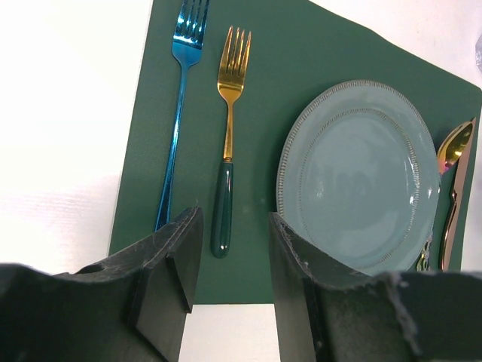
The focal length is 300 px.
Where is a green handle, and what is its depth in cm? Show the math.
Pixel: (223, 207)
Edges: (218, 257), (227, 162)
Size in the image = sqrt((227 - 218)^2 + (257 - 162)^2) = 95 px
Actual size ≈ 8.2 cm
Depth = focal length * actual size / size in the image = 300 * 8.2 / 95 = 25.9 cm
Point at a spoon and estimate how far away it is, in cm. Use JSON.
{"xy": [450, 150], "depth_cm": 36.2}
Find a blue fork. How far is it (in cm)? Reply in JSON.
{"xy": [188, 37], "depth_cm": 23.5}
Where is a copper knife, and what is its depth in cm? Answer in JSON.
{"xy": [457, 188], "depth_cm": 38.9}
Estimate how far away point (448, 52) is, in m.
0.378
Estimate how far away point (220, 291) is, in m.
0.262
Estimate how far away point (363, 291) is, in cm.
3.6
